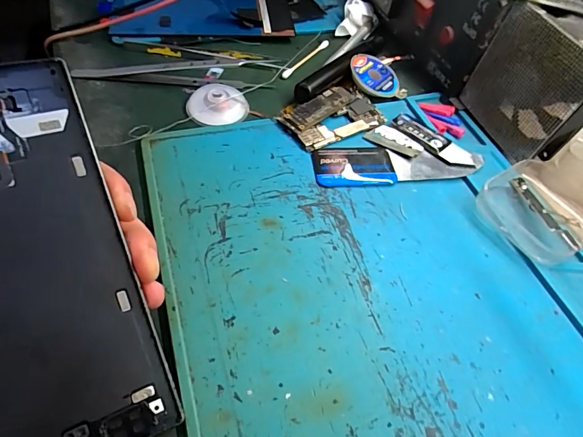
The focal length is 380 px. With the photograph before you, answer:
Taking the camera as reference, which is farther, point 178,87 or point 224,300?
point 178,87

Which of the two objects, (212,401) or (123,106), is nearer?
(212,401)

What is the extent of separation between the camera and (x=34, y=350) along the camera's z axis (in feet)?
0.483

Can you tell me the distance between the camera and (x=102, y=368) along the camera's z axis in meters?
0.155

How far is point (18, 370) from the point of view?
0.144 m

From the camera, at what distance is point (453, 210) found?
24.8 cm

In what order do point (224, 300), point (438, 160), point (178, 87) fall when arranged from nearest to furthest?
point (224, 300) < point (438, 160) < point (178, 87)

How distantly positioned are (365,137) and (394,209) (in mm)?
66

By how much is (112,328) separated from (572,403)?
21.7cm

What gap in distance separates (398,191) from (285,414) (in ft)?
0.508

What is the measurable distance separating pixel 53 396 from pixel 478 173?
0.271m

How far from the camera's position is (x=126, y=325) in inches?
6.29

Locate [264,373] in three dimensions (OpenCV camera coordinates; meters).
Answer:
(-0.013, 0.073, 0.179)

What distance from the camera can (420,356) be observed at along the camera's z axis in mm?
191

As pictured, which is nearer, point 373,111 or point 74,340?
point 74,340

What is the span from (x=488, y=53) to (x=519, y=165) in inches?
3.39

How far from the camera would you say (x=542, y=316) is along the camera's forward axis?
0.211 m

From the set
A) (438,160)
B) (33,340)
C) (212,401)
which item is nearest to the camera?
(33,340)

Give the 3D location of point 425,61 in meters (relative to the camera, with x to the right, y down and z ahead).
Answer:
(0.112, -0.131, 0.320)

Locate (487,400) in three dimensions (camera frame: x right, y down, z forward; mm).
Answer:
(93, 87, 182)

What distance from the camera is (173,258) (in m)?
0.209

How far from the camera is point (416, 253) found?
0.742ft

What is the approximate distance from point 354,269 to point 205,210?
0.095 metres
